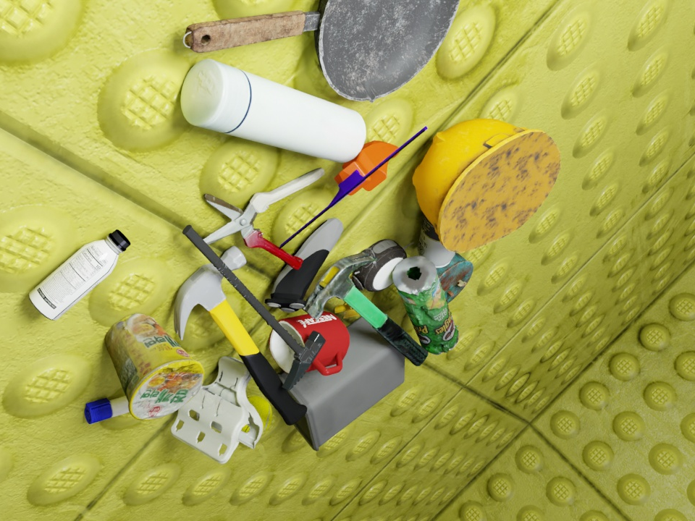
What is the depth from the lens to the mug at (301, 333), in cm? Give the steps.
Edge pixels: (269, 342), (349, 342)
Physical span parallel to the image plane ≈ 12.7 cm
Apparent span = 349 − 269 = 80 px
Focal length ≈ 660 px
Depth = focal length × physical span / apparent span = 660 × 12.7 / 80 = 104.8 cm
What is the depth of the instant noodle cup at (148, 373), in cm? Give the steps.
Edge pixels: (136, 313), (171, 413)
Physical span parallel to the image plane ≈ 13.0 cm
Apparent span = √((171 − 136)² + (413 − 313)²) = 106 px
Depth = focal length × physical span / apparent span = 660 × 13.0 / 106 = 80.9 cm
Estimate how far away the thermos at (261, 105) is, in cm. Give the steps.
Edge pixels: (182, 84), (364, 144)
Physical span parallel to the image plane ≈ 20.8 cm
Apparent span = √((364 − 182)² + (144 − 84)²) = 192 px
Depth = focal length × physical span / apparent span = 660 × 20.8 / 192 = 71.5 cm
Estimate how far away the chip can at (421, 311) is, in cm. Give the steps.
Edge pixels: (406, 257), (448, 351)
Physical span parallel to the image plane ≈ 17.3 cm
Apparent span = √((448 − 406)² + (351 − 257)²) = 103 px
Depth = focal length × physical span / apparent span = 660 × 17.3 / 103 = 110.9 cm
